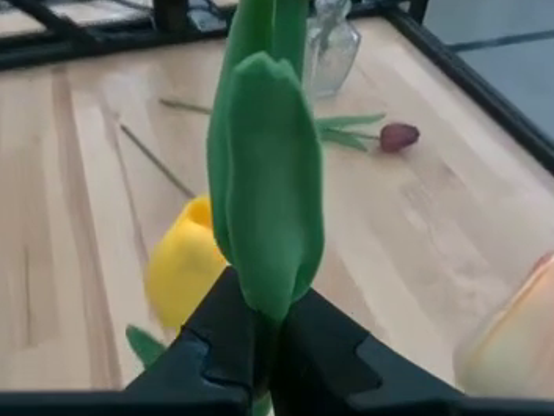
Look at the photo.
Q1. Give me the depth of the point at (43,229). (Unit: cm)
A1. I'd estimate 51.6 cm.

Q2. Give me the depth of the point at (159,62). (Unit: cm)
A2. I'd estimate 75.0 cm.

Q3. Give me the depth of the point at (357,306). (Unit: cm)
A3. I'd estimate 49.3 cm.

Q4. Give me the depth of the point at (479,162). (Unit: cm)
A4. I'd estimate 65.2 cm.

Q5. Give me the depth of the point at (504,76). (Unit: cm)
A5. I'd estimate 243.9 cm.

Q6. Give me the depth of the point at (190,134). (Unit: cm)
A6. I'd estimate 64.2 cm.

